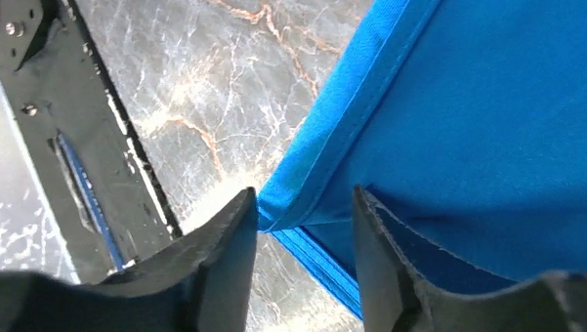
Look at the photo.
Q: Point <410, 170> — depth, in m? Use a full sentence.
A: The distance from the camera to point <410, 170> is 0.139m.
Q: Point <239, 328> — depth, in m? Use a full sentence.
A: The distance from the camera to point <239, 328> is 0.107m.
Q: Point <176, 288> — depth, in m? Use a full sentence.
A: The distance from the camera to point <176, 288> is 0.066m.
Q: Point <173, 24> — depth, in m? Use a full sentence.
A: The distance from the camera to point <173, 24> is 0.205m.
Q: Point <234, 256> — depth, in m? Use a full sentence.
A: The distance from the camera to point <234, 256> is 0.099m.
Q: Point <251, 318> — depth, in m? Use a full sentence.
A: The distance from the camera to point <251, 318> is 0.206m.
